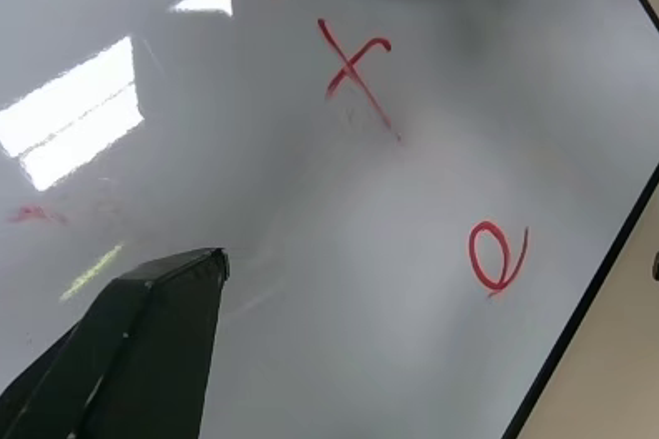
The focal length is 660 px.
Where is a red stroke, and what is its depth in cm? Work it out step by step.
Pixel: (496, 286)
Opposite edges: (489, 295), (500, 231)
Size in the image = √((500 - 489)² + (295 - 231)²) = 65 px
Actual size ≈ 2.2 cm
Depth = focal length × actual size / size in the image = 660 × 2.2 / 65 = 22.3 cm
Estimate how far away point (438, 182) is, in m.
0.212
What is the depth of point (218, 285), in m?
0.102
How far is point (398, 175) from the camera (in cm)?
20.5
